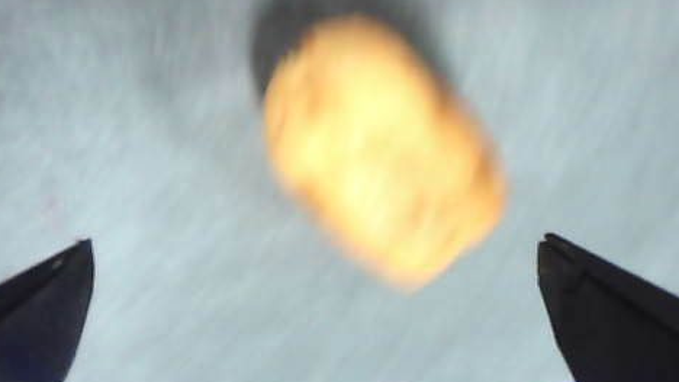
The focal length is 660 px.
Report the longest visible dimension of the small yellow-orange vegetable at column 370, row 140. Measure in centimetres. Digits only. 8.1
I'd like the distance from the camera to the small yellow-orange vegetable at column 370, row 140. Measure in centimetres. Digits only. 18.7
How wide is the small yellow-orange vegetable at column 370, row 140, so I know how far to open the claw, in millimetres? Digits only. 55
